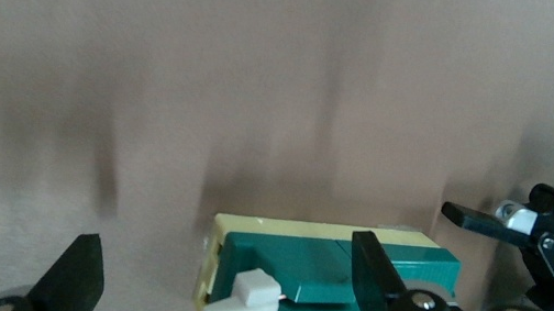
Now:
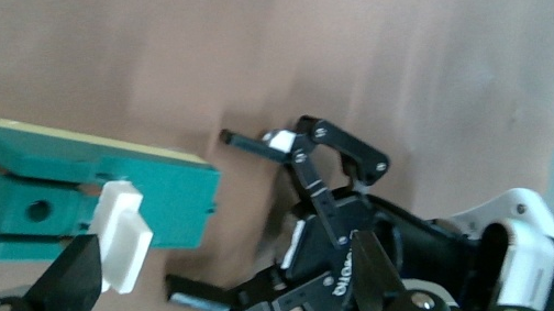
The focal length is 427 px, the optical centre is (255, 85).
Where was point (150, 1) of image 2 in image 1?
[378, 81]
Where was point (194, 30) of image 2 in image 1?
[419, 103]
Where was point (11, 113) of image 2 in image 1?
[255, 210]
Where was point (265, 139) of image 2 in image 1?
[498, 214]
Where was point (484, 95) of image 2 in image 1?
out of view
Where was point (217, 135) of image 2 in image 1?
[439, 209]
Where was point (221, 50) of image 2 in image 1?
[446, 120]
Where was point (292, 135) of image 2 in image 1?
[534, 214]
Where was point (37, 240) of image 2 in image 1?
out of view
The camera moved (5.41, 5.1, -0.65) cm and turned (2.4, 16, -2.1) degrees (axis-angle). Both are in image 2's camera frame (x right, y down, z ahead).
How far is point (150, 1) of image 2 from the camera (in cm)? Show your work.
Same point in image 1: (378, 81)
Lens distortion: small
Corrected for the turn = (378, 81) rotated by (-2.4, -16, 2.1) degrees = (255, 101)
Shift in x = 255 - 150 = 105 px
Pixels from centre = 255 - 255 = 0 px
Depth = (focal length × move right - pixels from centre × move ahead) / shift = (427 × 5.41 - 0 × (-0.65)) / 105 = (2310.07 - 0) / 105 = 2310.07 / 105 = 22.0 cm
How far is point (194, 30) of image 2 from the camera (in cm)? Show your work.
Same point in image 1: (419, 103)
Lens distortion: small
Corrected for the turn = (419, 103) rotated by (-2.4, -16, 2.1) degrees = (292, 123)
Shift in x = 292 - 194 = 98 px
Pixels from centre = 292 - 255 = 37 px
Depth = (focal length × move right - pixels from centre × move ahead) / shift = (427 × 5.41 - 37 × (-0.65)) / 98 = (2310.07 - (-24.05)) / 98 = 2334.12 / 98 = 23.8 cm
